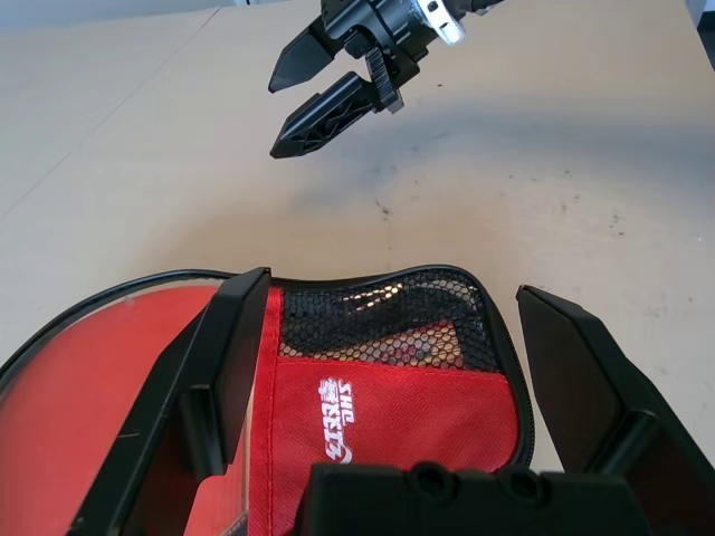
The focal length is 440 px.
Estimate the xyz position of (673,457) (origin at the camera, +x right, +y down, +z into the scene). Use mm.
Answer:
(52, 31, 72)

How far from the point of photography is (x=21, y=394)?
25.2cm

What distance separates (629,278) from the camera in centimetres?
24.8

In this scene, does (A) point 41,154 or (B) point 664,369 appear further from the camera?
(A) point 41,154

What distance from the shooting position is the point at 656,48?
1.258ft

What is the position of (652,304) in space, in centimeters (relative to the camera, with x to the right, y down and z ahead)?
(15.9, 1.8, 23.6)

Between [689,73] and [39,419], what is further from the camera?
[689,73]

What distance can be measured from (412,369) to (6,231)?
37.1 centimetres

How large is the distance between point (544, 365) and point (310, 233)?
0.223 metres

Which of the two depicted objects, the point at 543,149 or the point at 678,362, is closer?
the point at 678,362

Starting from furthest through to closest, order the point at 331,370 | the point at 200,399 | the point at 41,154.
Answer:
1. the point at 41,154
2. the point at 331,370
3. the point at 200,399

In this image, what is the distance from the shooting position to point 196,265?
0.309 m

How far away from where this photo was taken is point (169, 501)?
0.072m

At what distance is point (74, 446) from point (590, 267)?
0.298m

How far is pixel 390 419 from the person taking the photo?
19.6 centimetres

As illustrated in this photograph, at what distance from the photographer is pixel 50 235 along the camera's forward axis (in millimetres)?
357

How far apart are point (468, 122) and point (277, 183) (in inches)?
6.47

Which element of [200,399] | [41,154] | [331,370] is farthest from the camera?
[41,154]

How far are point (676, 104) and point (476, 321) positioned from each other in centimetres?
26.1

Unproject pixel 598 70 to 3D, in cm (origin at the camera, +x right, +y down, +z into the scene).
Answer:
(20.7, -17.2, 37.7)

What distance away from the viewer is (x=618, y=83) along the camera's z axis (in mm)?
363

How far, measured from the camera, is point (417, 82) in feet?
1.364

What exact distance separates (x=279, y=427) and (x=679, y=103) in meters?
0.369
